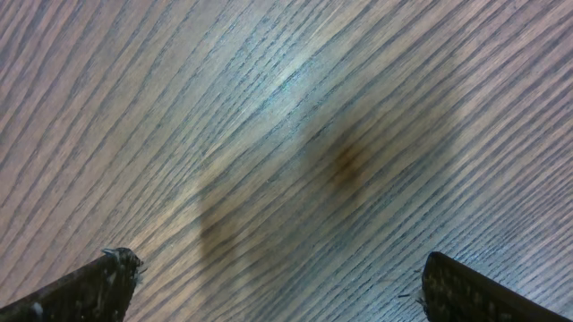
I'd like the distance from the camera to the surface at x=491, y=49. 11.9 centimetres
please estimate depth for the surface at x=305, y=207 13.9 centimetres
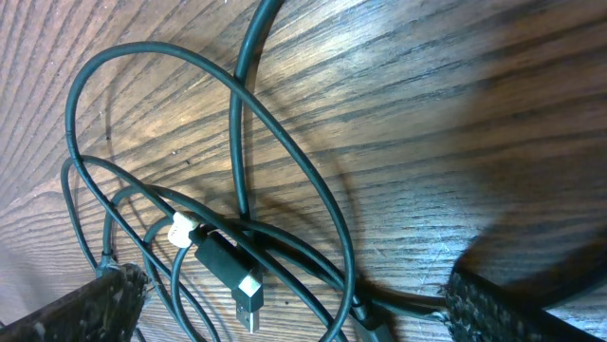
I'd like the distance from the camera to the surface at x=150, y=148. 13.8 centimetres
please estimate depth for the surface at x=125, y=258 19.7 centimetres
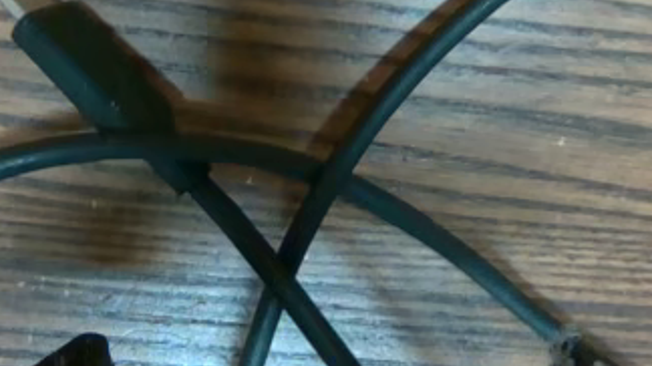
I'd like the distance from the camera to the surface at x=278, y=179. 11.4 centimetres
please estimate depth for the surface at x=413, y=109 11.2 centimetres
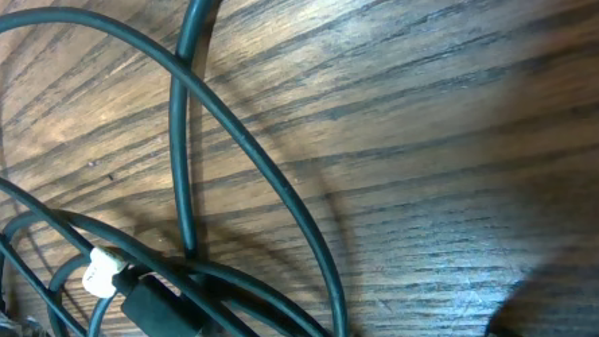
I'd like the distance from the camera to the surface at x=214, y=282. 12.0 centimetres
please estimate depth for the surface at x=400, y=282 10.0 centimetres
